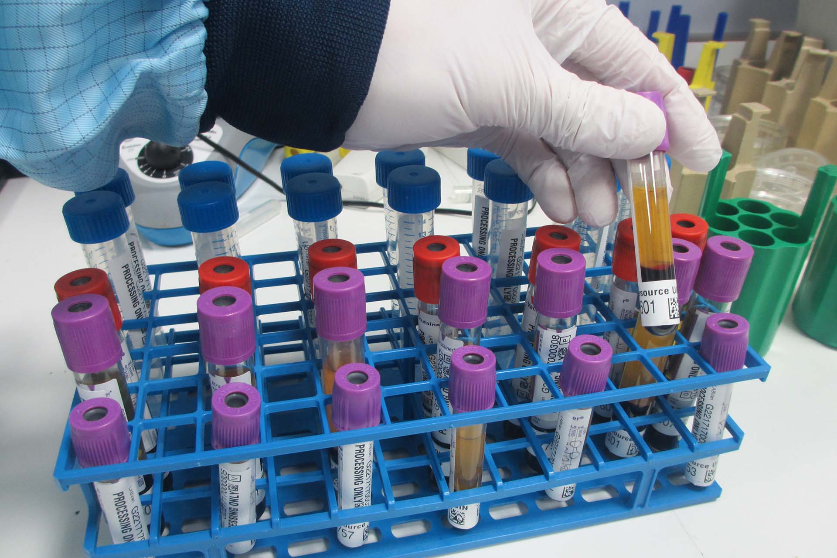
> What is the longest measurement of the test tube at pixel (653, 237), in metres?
0.102 metres.
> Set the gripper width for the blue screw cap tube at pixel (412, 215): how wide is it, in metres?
0.017 metres.
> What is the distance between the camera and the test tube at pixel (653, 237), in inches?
14.1 inches.
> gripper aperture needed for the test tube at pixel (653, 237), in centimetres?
1.4 centimetres.
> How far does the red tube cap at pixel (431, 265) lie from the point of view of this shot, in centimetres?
36.0 centimetres.
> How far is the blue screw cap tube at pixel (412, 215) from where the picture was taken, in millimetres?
408 millimetres.
